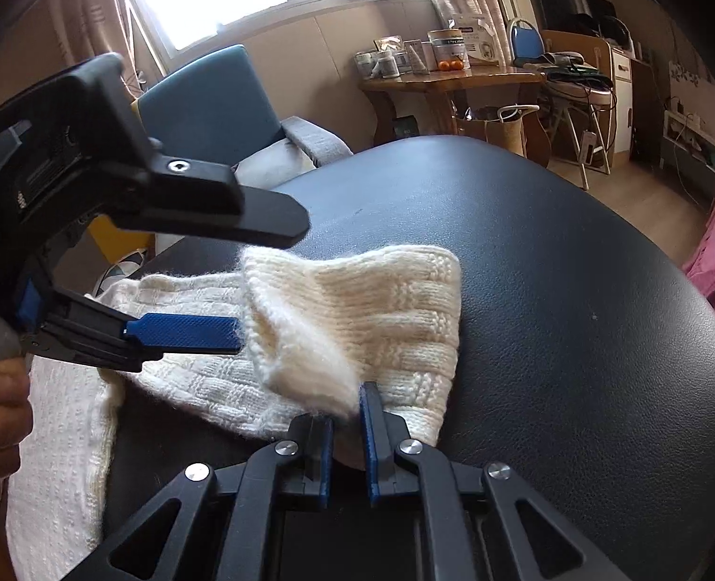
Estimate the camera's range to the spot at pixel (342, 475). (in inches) Approximately 4.4 in.
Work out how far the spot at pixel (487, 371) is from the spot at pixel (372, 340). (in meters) About 0.063 m apart.
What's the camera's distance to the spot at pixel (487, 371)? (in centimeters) 12.9 cm or so.
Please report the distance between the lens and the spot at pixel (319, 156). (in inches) Estimated at 18.2 in.
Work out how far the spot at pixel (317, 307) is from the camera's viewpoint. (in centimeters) I'd estimate 11.3 cm.
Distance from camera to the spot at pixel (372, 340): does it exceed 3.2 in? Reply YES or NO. YES
